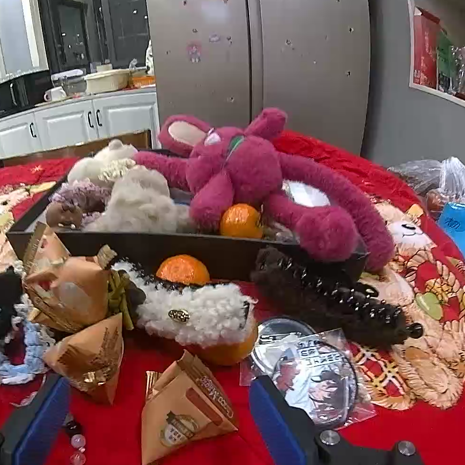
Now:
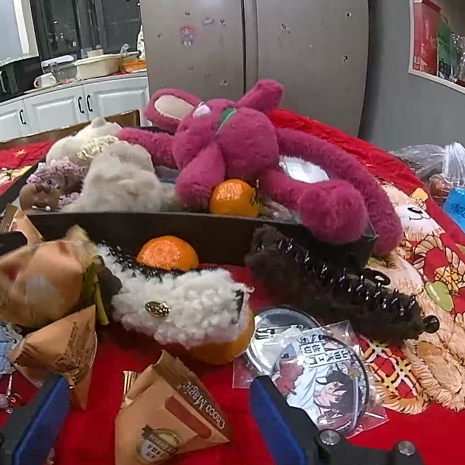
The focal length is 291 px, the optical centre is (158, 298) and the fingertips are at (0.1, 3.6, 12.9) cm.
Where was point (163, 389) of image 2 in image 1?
[184, 381]
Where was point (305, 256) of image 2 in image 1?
[302, 273]
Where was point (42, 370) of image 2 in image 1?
[78, 368]
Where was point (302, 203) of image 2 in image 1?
[300, 226]
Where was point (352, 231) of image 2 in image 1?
[342, 252]
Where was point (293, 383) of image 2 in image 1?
[291, 381]
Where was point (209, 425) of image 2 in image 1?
[221, 414]
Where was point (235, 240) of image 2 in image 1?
[242, 259]
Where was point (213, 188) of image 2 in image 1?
[223, 212]
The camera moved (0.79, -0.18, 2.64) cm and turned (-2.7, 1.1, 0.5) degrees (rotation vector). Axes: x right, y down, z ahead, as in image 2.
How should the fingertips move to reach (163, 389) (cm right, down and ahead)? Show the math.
Same point in image 1: (184, 381)
Lens distortion: small
With the camera's turn undone = (184, 381) rotated by (2.7, -1.1, -0.5) degrees = (179, 366)
Disparity in y = 366 − 389 = -23 px
Pixels from centre = 366 − 298 = 68 px
Depth = (focal length × move down − pixels from centre × move ahead) / disparity = (291 × (-0.18) − 68 × 2.64) / (-23) = (-52.38 − 179.52) / (-23) = -231.9 / (-23) = 10.1 cm
Right of the camera = (x − centre x) × depth / focal length = (163 − 158) × 10.1 / 291 = 0.2 cm
Down from the camera = (y − centre y) × depth / focal length = (389 − 298) × 10.1 / 291 = 3.2 cm
Offset = (right, down, depth) − fingertips = (0.2, 3.2, 10.1) − (0.1, 3.6, 12.9) = (0.1, -0.4, -2.8) cm
Is that point where the fingertips would close? maybe
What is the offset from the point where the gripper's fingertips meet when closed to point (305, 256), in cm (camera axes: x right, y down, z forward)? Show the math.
Same point in image 1: (302, 273)
Lens distortion: too large to triangulate
Estimated depth ≈ 14.9 cm
Right of the camera ≈ 8.4 cm
Down from the camera ≈ -2.4 cm
Offset = (right, down, depth) − fingertips = (8.4, -2.4, 14.9) − (0.1, 3.6, 12.9) = (8.3, -6.0, 2.0) cm
Is that point where the fingertips would close? no
